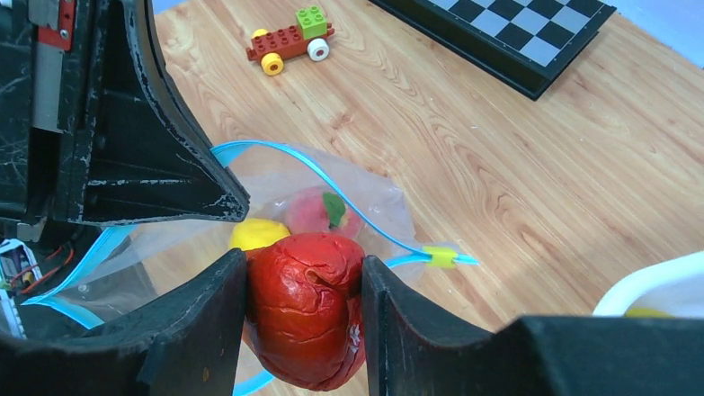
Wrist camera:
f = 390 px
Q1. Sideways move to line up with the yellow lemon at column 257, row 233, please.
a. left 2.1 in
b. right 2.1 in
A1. a.

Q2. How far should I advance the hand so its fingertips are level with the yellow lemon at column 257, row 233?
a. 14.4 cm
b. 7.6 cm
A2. a.

